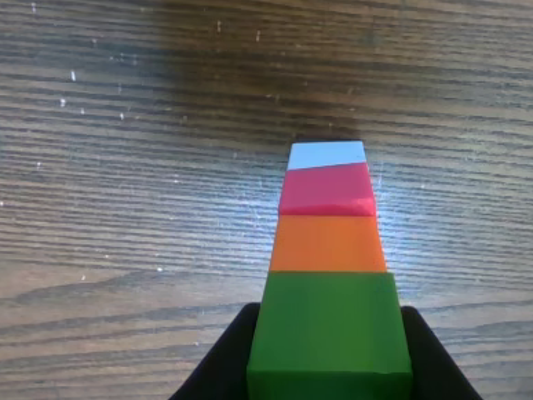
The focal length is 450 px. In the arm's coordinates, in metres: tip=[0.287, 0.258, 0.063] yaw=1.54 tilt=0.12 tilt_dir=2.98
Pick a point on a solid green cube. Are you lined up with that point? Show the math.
Solid green cube: at (331, 366)
Spot straight below the gripper: (328, 331)
Error right in the image ~ 0.000 m
Error up in the image ~ 0.011 m (measured parallel to the ground, though from here the point appears below the landing spot)
Image right, in the arm's axes = (cos(yaw), sin(yaw)) = (cos(1.54), sin(1.54)) = (0.031, 1.000)
Image up, in the arm's axes = (-sin(yaw), cos(yaw)) = (-1.000, 0.031)
Move = error right * image right + error up * image up = 0.000 * (0.031, 1.000) + 0.011 * (-1.000, 0.031) = (-0.011, 0.000) m
Goal = tip + move = (0.287, 0.258) + (-0.011, 0.000) = (0.276, 0.258) m
Distance to move = sqrt((-0.011)**2 + 0.000**2) = 0.011 m
Lined up (within 0.02 m)? 0.011 < 0.02, so yes
